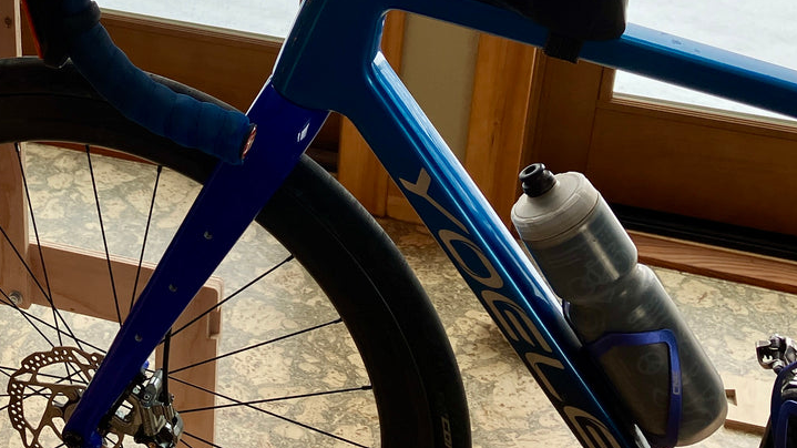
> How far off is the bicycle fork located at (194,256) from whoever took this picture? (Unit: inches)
62.5 inches
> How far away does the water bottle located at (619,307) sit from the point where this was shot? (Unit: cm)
153.2 centimetres
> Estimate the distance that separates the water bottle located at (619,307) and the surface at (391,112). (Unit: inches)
9.9 inches
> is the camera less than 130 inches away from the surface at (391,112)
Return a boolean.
True
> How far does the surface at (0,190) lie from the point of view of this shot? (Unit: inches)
79.2 inches
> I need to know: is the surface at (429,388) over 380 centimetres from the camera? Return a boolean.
False
